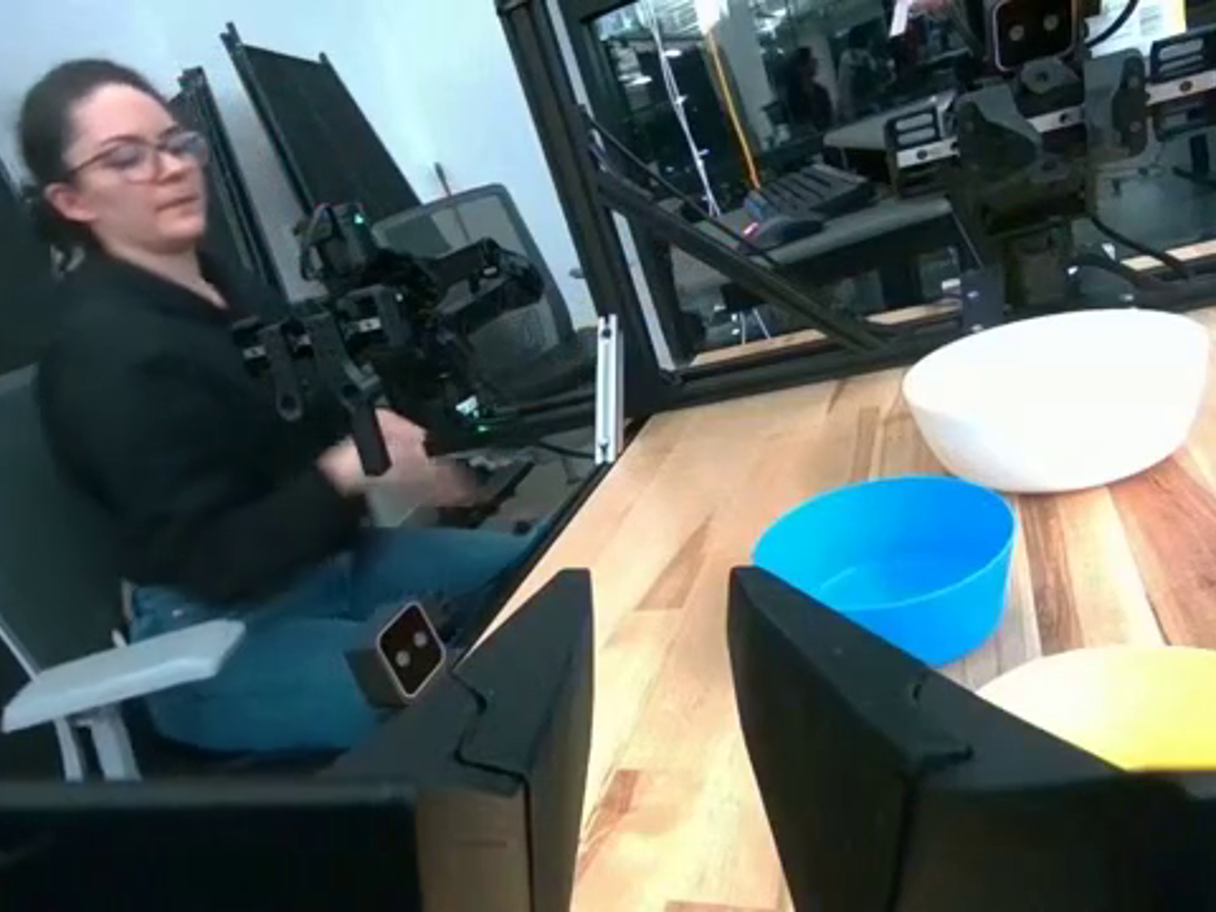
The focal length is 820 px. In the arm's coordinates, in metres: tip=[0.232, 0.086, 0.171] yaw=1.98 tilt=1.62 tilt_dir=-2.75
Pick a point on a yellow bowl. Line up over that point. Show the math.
Yellow bowl: pixel (1186, 710)
Where the gripper would land: below the image
Offset right in the image ≈ 0.136 m
Offset up in the image ≈ 0.120 m
Image right, in the arm's axes = (cos(yaw), sin(yaw)) = (cos(1.98), sin(1.98)) = (-0.398, 0.917)
Image up, in the arm's axes = (-sin(yaw), cos(yaw)) = (-0.917, -0.398)
Move = offset right × image right + offset up × image up = 0.136 × (-0.398, 0.917) + 0.120 × (-0.917, -0.398) = (-0.164, 0.077) m
Goal = tip + move = (0.232, 0.086) + (-0.164, 0.077) = (0.068, 0.163) m
Distance to move = √((-0.164)² + 0.077²) = 0.181 m
Lined up before moving (within 0.02 m)? 0.181 ≥ 0.02, so no
